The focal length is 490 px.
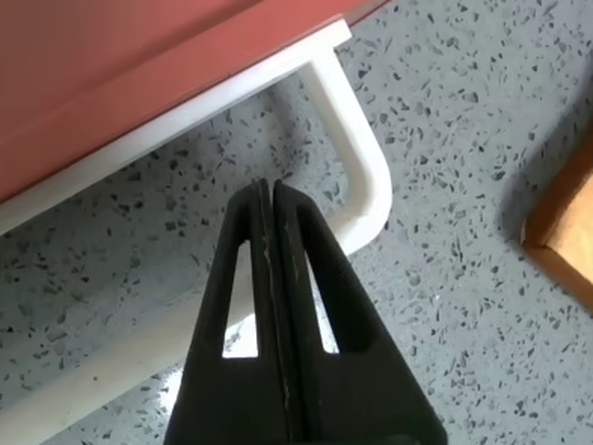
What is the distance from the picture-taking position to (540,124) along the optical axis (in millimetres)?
201

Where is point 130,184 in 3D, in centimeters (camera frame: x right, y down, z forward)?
(-5.4, -1.2, 15.2)

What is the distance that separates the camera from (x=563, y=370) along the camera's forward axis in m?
0.215

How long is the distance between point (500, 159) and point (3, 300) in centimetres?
18.4

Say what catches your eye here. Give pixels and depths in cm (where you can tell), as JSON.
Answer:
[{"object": "grey counter", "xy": [465, 88], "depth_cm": 19.0}, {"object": "red drawer", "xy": [14, 74]}]

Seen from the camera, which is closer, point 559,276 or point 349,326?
point 349,326

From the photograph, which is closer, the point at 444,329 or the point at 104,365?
the point at 104,365

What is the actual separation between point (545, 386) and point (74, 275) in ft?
0.622

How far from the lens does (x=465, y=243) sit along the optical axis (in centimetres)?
19.5

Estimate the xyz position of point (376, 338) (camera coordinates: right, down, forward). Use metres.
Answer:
(0.012, 0.018, 0.079)

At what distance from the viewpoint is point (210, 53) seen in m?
0.089

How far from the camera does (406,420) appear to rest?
68 mm

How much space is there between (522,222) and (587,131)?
4.2 cm

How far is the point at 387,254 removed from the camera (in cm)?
18.5

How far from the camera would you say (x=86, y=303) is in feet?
0.495

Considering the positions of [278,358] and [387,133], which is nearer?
[278,358]

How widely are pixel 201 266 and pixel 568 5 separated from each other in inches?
6.75

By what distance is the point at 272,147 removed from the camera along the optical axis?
167 millimetres
